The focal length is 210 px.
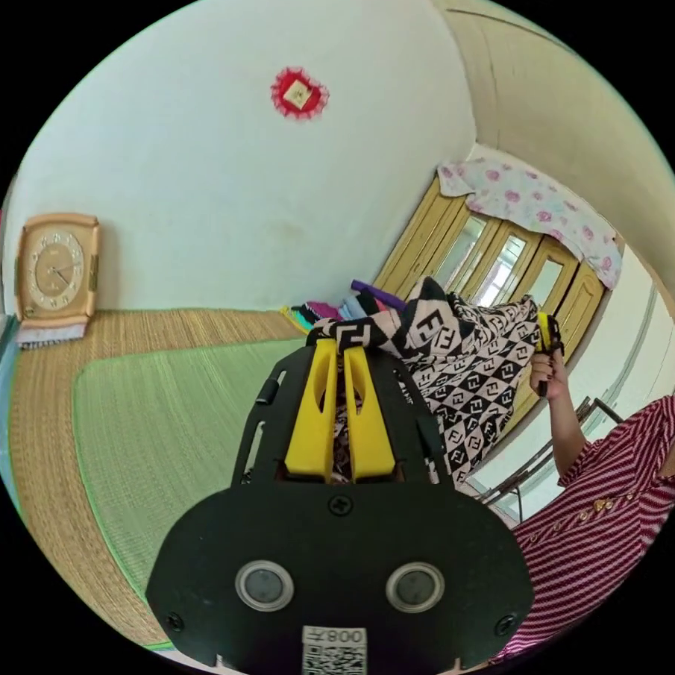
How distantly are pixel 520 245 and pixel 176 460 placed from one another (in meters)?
2.647

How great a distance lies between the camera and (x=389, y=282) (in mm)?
2046

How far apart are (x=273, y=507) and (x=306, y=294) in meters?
1.585

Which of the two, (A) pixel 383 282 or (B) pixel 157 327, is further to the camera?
(A) pixel 383 282

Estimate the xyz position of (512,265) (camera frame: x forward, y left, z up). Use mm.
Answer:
(1497, -1614, 697)

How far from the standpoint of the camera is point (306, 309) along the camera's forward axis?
1.402 m

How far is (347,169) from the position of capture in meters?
1.076

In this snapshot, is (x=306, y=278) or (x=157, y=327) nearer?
(x=157, y=327)

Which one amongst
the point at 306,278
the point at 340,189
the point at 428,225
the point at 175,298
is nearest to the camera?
the point at 175,298

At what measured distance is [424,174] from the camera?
5.207 ft

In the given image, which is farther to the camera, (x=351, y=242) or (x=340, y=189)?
(x=351, y=242)

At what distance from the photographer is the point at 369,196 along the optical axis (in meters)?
1.360

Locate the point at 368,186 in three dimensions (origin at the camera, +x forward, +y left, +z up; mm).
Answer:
(1282, -216, 1082)

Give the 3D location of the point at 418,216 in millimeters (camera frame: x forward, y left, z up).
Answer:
(1853, -812, 1230)

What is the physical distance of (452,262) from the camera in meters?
1.800

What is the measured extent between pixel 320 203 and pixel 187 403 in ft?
4.000

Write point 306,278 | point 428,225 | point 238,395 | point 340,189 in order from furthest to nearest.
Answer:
point 428,225
point 306,278
point 340,189
point 238,395

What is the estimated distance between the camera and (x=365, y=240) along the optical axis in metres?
1.662

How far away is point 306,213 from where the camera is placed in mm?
1116

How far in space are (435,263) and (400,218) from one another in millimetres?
551

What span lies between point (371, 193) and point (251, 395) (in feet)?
4.997

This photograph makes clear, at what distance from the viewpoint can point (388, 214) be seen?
1.653 metres

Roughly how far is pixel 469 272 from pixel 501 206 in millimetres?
747
